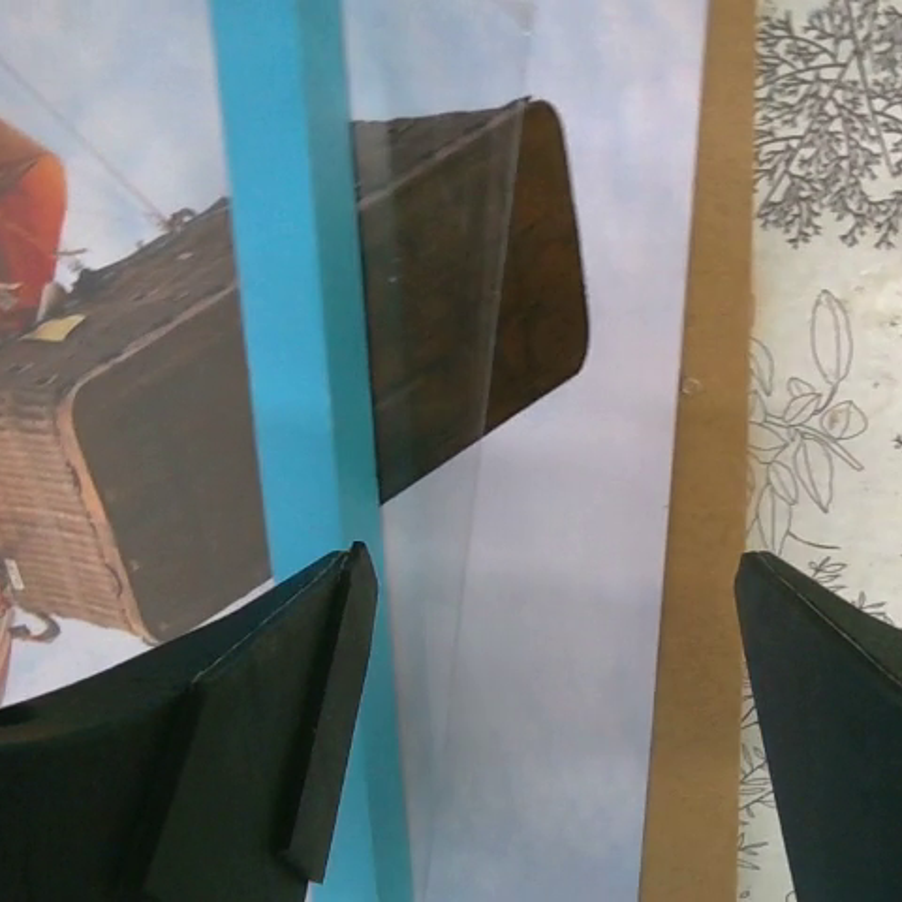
Laterally, the brown backing board at column 688, row 846 lies away from the gripper tips by 3.5 cm to the right.
The approach depth from the fingertips to the blue bar is about 7.7 cm.
To bring the tool in line with the blue bar, nudge it left.
